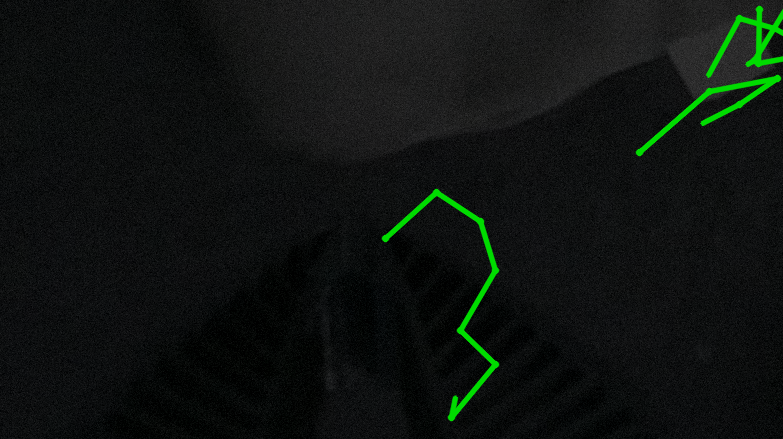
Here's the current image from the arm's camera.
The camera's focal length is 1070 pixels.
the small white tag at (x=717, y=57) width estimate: 19 mm
